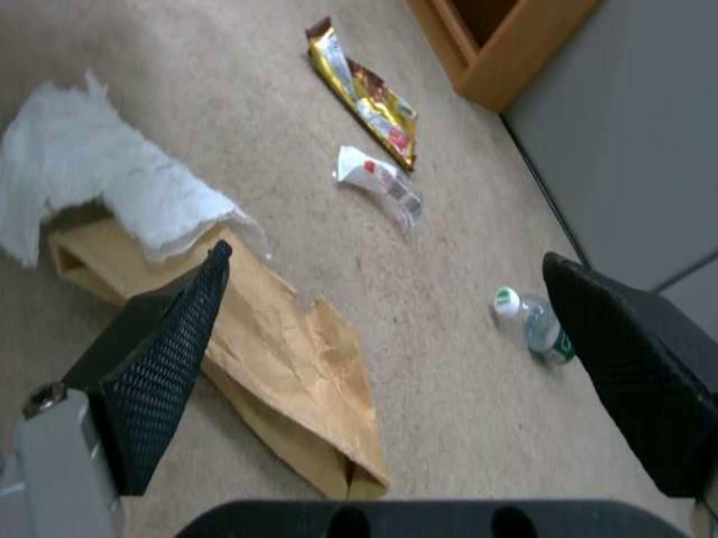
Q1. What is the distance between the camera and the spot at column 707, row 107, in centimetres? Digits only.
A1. 82.0

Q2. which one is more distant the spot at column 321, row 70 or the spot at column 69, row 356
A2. spot at column 321, row 70

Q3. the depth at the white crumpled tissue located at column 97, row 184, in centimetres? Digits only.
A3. 20.4

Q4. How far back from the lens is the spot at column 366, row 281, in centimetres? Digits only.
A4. 37.3

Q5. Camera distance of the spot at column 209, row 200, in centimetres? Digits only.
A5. 22.2

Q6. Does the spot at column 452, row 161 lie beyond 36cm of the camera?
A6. Yes

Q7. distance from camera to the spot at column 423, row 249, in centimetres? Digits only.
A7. 47.6

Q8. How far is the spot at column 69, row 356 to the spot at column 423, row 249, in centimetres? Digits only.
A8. 37.5

